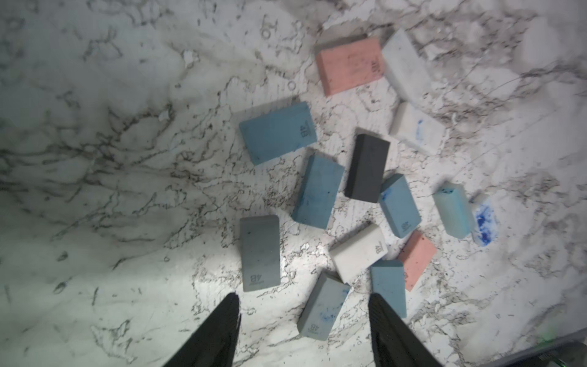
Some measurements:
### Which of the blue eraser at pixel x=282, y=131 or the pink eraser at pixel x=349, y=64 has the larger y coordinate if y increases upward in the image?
The pink eraser

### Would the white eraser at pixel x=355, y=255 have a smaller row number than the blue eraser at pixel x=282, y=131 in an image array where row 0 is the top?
No

